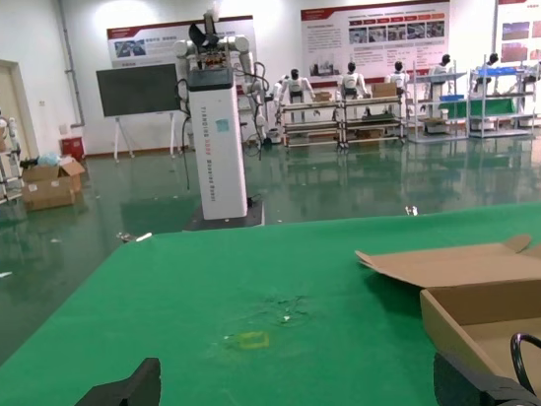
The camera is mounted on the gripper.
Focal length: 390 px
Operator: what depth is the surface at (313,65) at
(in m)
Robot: About 6.47 metres from the camera.
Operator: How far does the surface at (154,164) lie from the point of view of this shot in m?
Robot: Depth: 5.81 metres.
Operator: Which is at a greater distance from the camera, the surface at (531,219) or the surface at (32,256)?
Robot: the surface at (32,256)
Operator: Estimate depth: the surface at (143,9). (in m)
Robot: Roughly 6.28 metres from the viewpoint.
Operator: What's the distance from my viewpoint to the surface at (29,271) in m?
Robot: Roughly 2.68 metres from the viewpoint.
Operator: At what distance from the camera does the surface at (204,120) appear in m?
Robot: Close to 2.75 metres.
